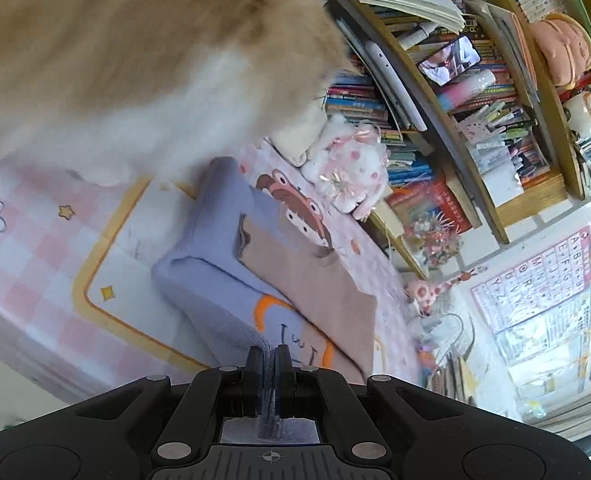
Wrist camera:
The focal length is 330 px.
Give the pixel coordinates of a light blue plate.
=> light blue plate not found
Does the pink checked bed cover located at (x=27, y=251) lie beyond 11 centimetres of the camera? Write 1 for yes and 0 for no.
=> 1
